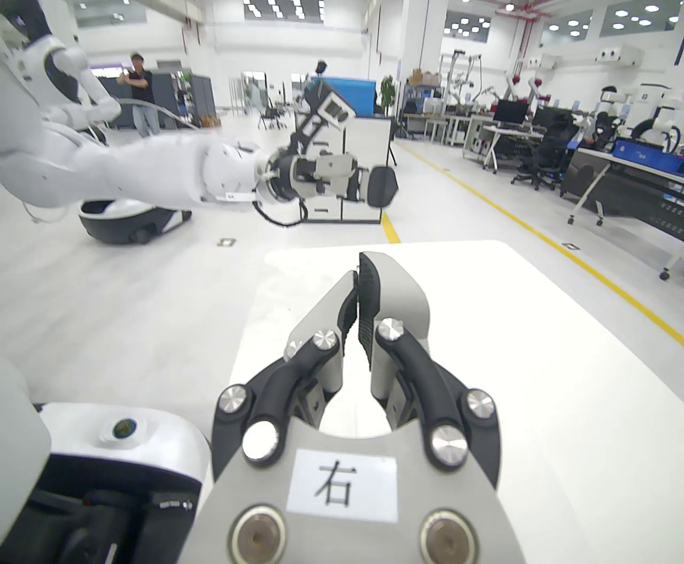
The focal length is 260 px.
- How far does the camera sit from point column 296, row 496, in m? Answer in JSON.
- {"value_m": 0.05}
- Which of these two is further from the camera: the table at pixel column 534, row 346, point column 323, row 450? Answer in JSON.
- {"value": "table at pixel column 534, row 346"}
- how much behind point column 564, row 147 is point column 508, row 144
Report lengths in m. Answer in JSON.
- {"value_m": 0.86}
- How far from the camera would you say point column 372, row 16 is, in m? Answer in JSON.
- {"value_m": 4.98}
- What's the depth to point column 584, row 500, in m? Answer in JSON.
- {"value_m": 0.21}
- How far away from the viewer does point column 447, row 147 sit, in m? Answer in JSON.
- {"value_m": 5.62}
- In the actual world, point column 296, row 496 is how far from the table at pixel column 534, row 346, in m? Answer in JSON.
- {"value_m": 0.44}
